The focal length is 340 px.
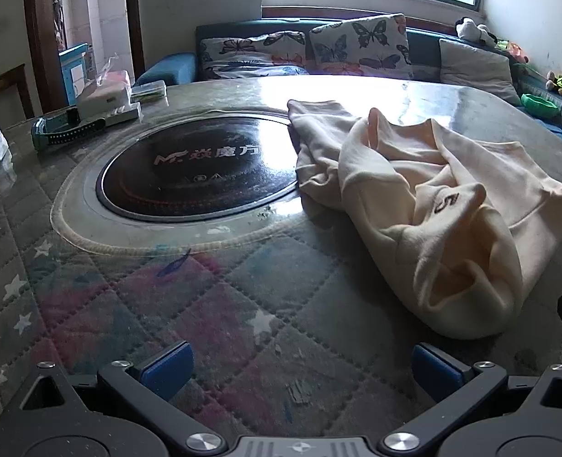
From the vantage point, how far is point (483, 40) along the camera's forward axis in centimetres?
189.8

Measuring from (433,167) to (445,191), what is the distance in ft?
0.317

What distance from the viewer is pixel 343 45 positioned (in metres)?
1.809

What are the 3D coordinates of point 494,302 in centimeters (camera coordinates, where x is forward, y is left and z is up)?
(14.4, -10.8, -3.6)

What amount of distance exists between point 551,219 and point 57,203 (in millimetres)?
452

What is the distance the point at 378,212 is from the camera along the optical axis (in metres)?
0.204

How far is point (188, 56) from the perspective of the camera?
1.695 m

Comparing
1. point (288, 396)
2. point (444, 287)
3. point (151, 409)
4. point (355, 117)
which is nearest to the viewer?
point (151, 409)

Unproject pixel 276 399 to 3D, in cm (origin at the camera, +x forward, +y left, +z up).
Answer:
(14.2, 0.3, -7.8)

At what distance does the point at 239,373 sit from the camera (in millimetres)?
153

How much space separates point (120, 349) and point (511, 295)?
0.215 metres

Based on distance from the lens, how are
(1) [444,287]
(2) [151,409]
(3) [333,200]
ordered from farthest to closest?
(3) [333,200] > (1) [444,287] > (2) [151,409]

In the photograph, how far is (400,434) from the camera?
60 millimetres

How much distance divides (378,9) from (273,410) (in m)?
3.061

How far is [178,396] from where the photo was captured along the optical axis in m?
0.142

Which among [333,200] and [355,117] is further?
[355,117]

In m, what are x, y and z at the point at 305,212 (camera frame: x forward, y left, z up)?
(0.257, -0.018, 0.012)

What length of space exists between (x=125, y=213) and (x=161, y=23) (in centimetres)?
212.5

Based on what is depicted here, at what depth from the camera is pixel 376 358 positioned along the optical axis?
157 mm

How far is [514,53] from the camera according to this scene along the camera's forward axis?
6.235ft

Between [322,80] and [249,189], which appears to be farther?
[322,80]

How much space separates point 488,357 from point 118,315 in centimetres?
21.5

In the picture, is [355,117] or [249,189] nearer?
[249,189]
